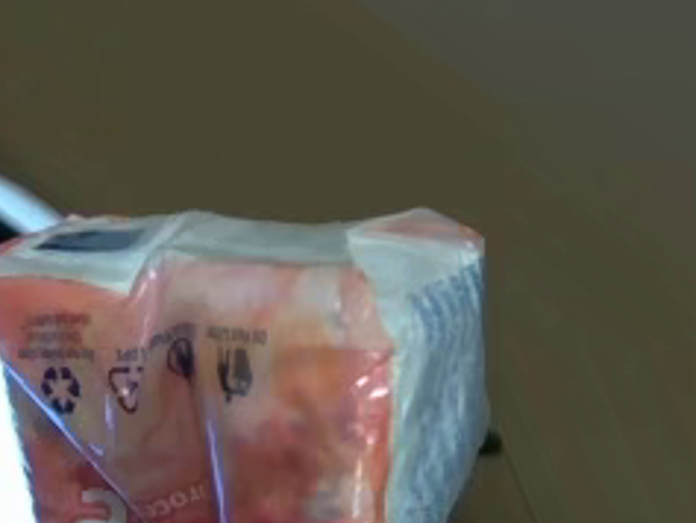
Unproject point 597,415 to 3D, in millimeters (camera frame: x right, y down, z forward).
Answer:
(70, 44, 271)

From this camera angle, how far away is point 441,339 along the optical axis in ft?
0.28

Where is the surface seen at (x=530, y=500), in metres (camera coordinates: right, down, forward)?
(0.057, 0.076, 0.301)

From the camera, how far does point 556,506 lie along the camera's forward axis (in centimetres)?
29.9

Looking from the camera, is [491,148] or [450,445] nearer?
[450,445]

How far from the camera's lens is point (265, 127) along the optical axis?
244 millimetres

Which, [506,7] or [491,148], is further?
[491,148]

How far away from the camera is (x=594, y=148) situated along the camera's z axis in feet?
0.73

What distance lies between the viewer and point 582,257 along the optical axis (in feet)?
0.79

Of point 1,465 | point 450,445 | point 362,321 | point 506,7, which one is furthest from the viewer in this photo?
point 506,7

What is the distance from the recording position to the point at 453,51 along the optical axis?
0.711 ft

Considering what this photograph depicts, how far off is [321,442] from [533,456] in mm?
230

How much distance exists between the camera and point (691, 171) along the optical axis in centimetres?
21.7

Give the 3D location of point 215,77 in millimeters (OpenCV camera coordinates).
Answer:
(-33, -46, 239)

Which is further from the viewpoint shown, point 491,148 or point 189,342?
point 491,148

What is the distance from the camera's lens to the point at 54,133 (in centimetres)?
26.5

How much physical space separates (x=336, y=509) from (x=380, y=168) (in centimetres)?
17.5

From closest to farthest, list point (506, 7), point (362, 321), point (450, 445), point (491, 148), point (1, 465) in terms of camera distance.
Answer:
point (362, 321), point (450, 445), point (1, 465), point (506, 7), point (491, 148)

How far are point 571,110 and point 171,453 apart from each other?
16.0 centimetres

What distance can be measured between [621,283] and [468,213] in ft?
0.14

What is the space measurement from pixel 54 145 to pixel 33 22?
0.04 meters

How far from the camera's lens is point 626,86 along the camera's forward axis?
0.21m
